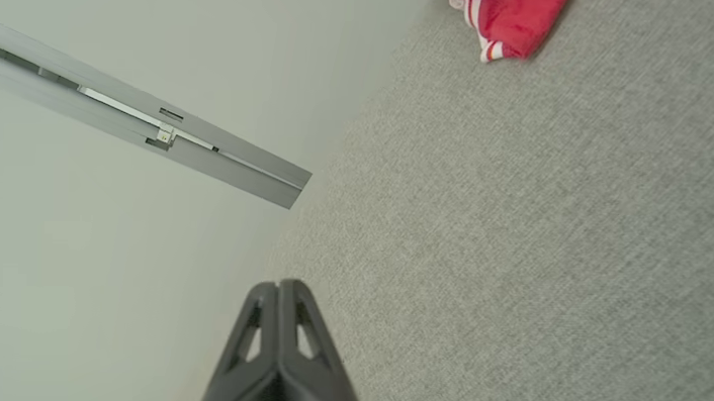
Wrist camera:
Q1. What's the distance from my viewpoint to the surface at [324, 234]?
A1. 37.9cm

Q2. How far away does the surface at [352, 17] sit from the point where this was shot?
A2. 72.6cm

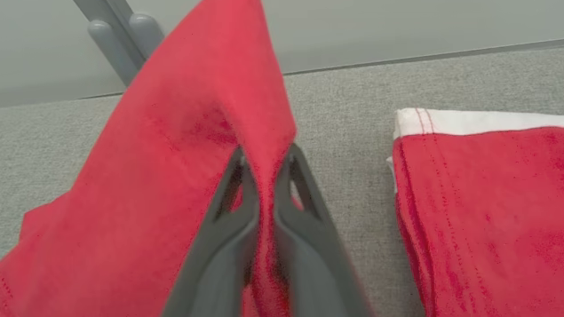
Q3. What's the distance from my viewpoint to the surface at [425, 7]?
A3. 57.7cm

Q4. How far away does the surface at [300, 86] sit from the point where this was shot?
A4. 31.5cm

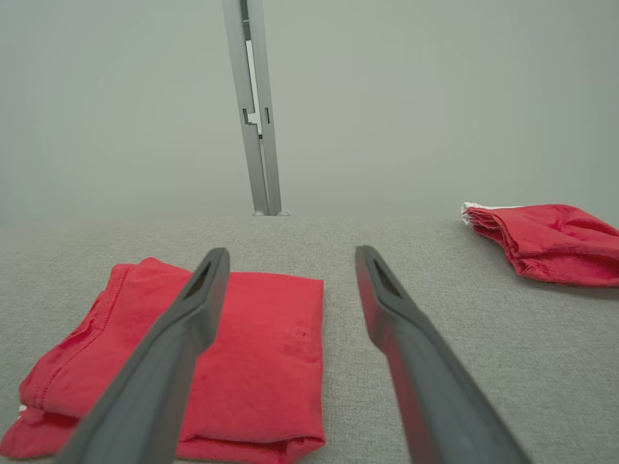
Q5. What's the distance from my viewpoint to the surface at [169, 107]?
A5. 76.0cm

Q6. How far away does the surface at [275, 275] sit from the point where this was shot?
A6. 30.9cm

